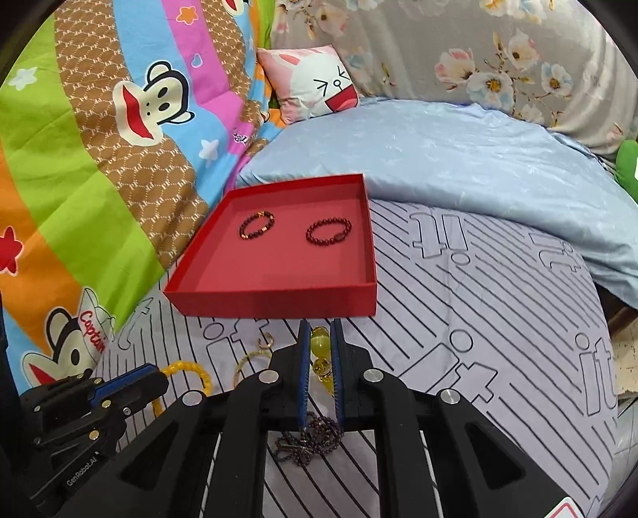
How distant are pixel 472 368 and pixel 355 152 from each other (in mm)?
454

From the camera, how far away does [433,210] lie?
0.353m

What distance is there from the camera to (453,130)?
574 mm

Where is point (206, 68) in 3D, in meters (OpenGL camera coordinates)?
(-0.268, 0.461, -0.421)

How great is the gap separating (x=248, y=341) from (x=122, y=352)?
20.3 cm

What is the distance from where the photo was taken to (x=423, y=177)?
0.378 m

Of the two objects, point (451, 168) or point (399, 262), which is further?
point (451, 168)

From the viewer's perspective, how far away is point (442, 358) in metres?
0.195

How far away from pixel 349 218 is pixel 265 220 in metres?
0.139

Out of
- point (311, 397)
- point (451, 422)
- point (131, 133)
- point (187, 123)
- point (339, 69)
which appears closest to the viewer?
point (451, 422)

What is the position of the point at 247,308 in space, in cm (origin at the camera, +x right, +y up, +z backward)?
(-7.5, -5.1, -24.9)

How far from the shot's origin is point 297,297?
0.227m

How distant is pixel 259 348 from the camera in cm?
23.7

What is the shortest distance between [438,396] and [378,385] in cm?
2.1

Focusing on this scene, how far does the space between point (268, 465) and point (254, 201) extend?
0.399 m

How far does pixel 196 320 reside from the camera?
0.275m

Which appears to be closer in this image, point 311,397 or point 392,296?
point 311,397

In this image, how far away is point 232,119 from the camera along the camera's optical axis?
1.627 feet

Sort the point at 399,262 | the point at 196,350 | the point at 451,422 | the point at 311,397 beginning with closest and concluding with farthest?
the point at 451,422, the point at 311,397, the point at 196,350, the point at 399,262

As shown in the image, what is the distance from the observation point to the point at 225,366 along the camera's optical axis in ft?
0.738

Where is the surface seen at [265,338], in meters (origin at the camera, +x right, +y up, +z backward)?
(-0.055, -0.082, -0.244)

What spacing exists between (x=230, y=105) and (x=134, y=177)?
31.3 cm

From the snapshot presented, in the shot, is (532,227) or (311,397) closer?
(311,397)
